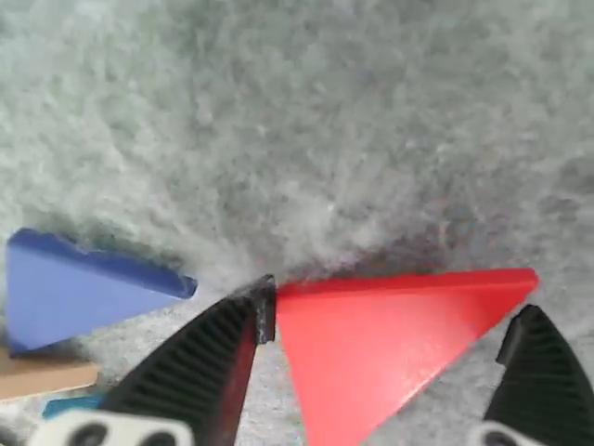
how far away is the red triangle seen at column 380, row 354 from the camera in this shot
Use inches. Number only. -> 4.5
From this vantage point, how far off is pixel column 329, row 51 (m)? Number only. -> 0.092
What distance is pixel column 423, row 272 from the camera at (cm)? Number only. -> 12.0
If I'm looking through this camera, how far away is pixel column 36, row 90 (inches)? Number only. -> 3.8
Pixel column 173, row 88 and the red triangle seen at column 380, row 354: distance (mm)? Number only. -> 86
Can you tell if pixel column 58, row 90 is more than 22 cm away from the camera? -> no
